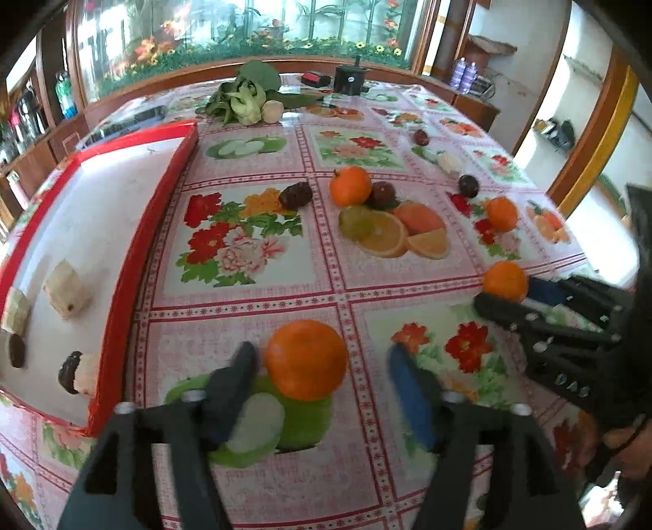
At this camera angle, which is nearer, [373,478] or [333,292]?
[373,478]

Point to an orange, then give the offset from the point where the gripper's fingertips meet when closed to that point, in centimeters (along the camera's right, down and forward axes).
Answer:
[305,358], offset (-0.7, -0.3, -3.2)

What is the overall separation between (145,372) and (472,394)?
0.189m

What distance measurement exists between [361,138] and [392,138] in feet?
0.162

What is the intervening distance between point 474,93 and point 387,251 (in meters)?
1.624

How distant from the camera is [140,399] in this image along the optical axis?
9.8cm

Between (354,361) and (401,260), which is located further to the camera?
(401,260)

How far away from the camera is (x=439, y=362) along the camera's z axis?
13.0 centimetres

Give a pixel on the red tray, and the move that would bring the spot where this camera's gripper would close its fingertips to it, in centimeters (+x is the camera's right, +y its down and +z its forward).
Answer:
(135, 253), offset (-11.1, -5.1, -1.3)

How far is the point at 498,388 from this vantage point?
4.80 inches

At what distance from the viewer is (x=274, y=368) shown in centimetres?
10.1

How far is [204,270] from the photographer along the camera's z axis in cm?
14.6

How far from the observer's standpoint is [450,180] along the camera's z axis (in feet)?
0.801

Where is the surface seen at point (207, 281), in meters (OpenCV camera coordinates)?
(-0.070, 0.000, 0.142)

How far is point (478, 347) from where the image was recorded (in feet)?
0.453

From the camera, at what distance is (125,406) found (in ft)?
0.189

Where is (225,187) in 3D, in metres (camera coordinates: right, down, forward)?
(-0.082, -0.079, 0.191)

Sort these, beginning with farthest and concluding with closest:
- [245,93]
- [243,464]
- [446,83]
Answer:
[446,83]
[245,93]
[243,464]

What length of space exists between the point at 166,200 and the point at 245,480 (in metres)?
0.194
